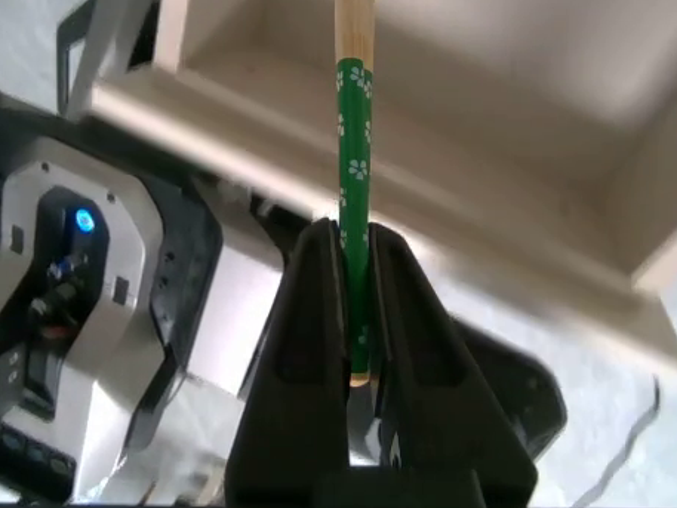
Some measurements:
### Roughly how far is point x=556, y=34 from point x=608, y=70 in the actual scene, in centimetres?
Looks like 4.8 centimetres.

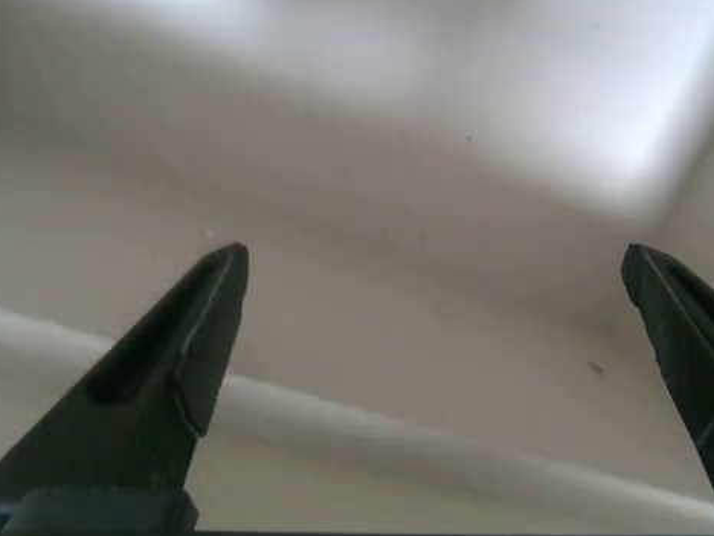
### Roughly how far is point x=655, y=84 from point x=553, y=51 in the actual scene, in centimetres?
Looks like 5.6 centimetres.

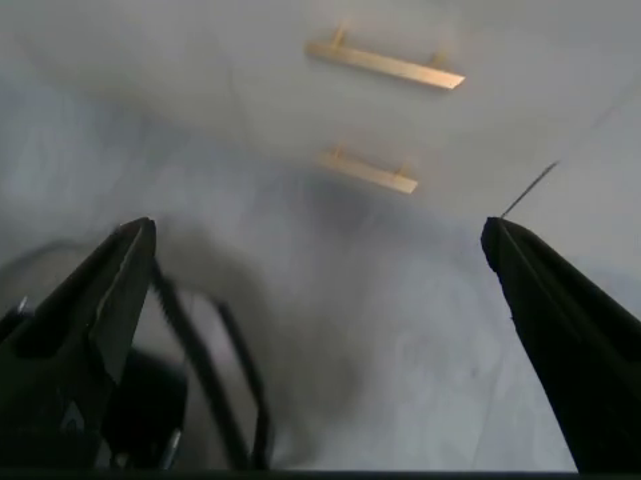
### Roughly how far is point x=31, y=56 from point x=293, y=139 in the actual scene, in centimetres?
Looks like 50.0 centimetres.

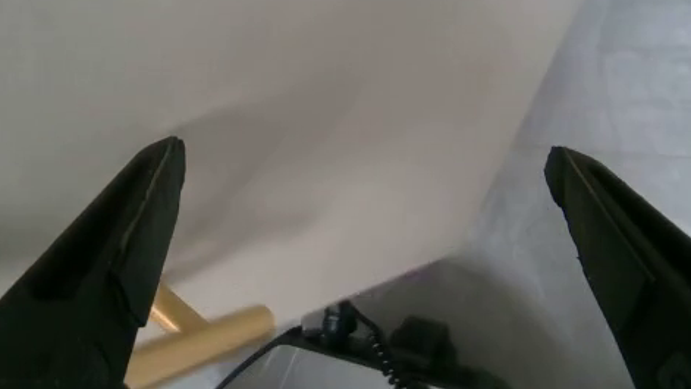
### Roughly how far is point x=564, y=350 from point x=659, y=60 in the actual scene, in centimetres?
Looks like 38.6 centimetres.

